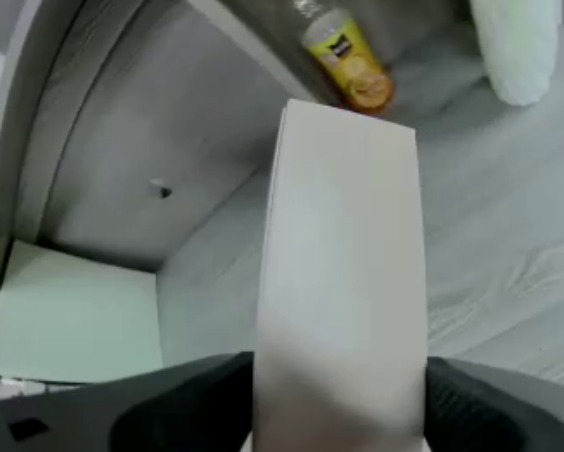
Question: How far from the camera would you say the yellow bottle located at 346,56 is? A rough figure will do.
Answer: around 10 inches

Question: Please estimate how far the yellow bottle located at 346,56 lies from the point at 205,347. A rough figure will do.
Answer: around 18 inches

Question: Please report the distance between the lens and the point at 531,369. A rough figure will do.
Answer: around 5 inches

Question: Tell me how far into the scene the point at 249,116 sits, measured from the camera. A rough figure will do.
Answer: around 15 inches

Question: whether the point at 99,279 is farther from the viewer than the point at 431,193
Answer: yes

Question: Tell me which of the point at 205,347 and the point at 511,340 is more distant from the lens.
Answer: the point at 205,347

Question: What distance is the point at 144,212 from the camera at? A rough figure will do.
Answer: around 19 inches

